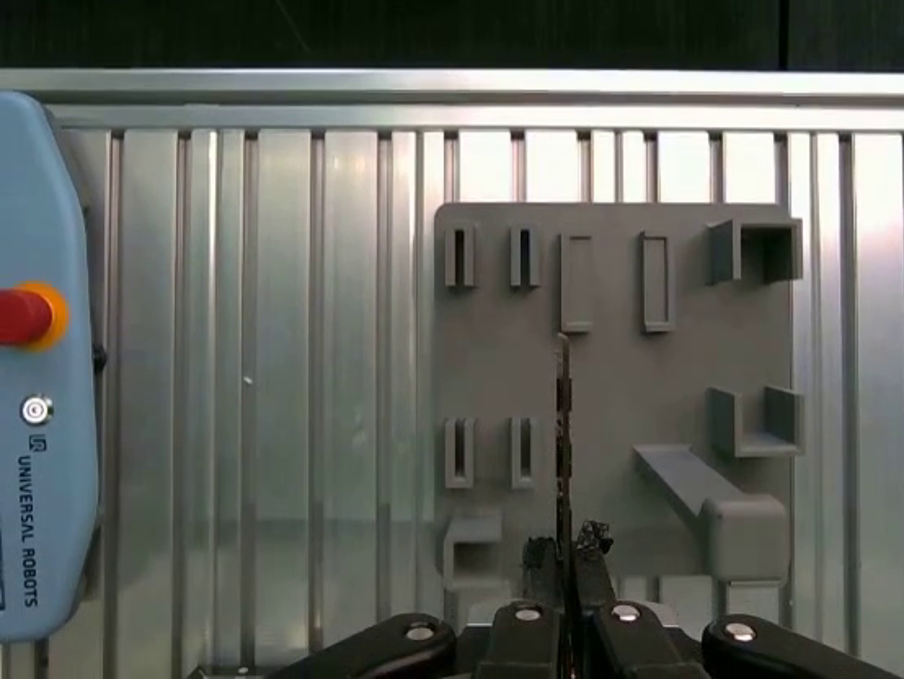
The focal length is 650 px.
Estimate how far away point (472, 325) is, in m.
0.37
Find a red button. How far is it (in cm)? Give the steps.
Location: (23, 317)
Endpoints: (26, 291), (26, 345)
Size in the image = 345 - 291 = 54 px
Physical size ≈ 2.7 cm
Depth = focal length · physical size / size in the image = 650 · 2.7 / 54 = 32.5 cm
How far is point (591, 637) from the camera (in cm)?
11.1
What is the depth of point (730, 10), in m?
1.20
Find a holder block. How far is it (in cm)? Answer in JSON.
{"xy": [620, 387], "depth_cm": 37.3}
